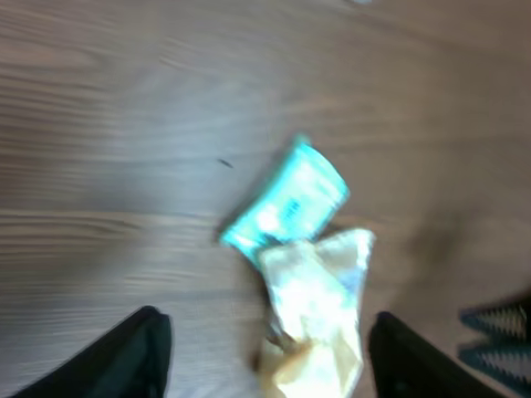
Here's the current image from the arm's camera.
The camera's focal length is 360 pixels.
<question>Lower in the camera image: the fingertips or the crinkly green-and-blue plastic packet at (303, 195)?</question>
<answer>The fingertips are lower in the camera image.</answer>
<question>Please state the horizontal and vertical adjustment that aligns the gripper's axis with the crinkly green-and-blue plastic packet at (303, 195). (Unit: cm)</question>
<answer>To line the gripper up with the crinkly green-and-blue plastic packet at (303, 195) in its own frame, it should move 3.4 centimetres to the right and 7.0 centimetres down.</answer>
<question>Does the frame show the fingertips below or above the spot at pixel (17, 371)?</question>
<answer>In the frame, the fingertips are above the spot at pixel (17, 371).</answer>
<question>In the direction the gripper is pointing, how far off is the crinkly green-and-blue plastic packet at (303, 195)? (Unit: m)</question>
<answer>The crinkly green-and-blue plastic packet at (303, 195) is 0.229 metres ahead.</answer>
